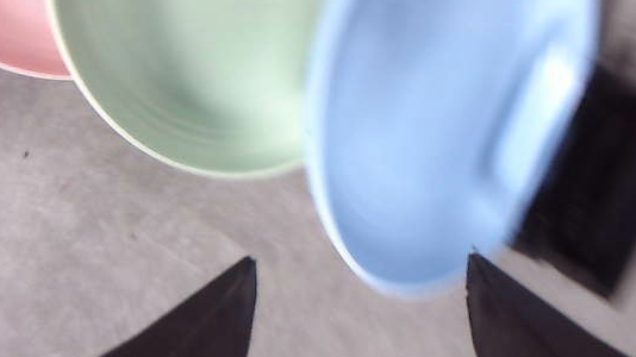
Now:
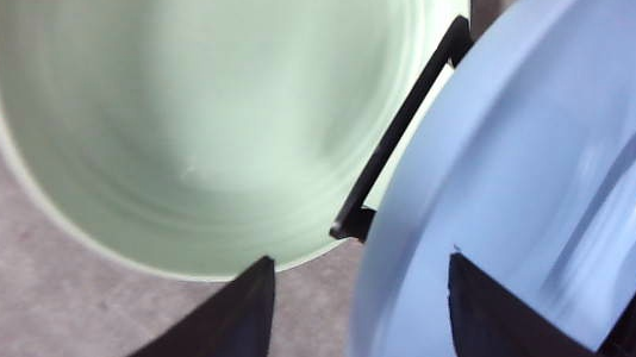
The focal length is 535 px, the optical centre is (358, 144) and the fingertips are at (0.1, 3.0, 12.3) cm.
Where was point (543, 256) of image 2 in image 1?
[471, 148]
